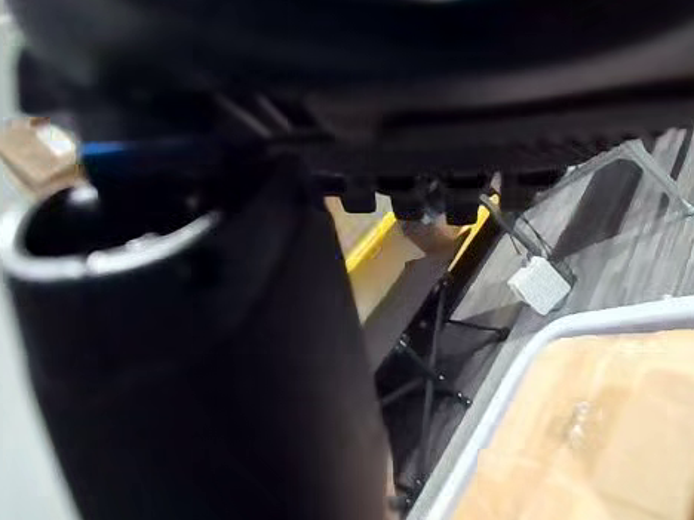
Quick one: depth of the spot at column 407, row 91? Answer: Somewhere near 4.8 cm.
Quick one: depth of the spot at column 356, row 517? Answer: Somewhere near 6.3 cm.
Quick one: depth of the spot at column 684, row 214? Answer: Somewhere near 105.1 cm.
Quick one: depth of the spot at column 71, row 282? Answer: Somewhere near 4.7 cm.
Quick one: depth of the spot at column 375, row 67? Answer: Somewhere near 4.6 cm.
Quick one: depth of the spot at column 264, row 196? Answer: Somewhere near 5.2 cm.
